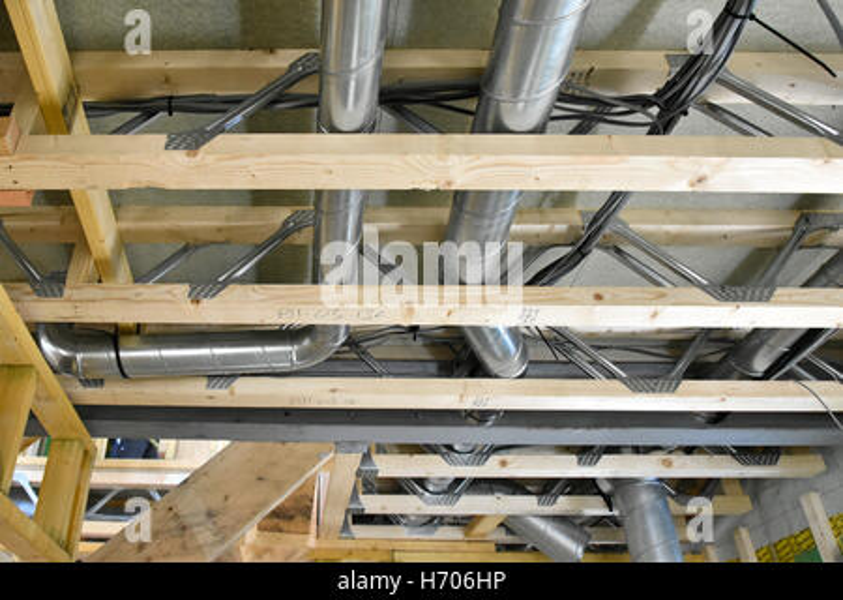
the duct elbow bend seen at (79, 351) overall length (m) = 0.24
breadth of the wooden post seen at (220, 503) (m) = 0.26
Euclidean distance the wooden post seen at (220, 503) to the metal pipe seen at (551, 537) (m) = 1.60
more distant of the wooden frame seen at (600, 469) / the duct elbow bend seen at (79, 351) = wooden frame
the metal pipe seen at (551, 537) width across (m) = 0.16
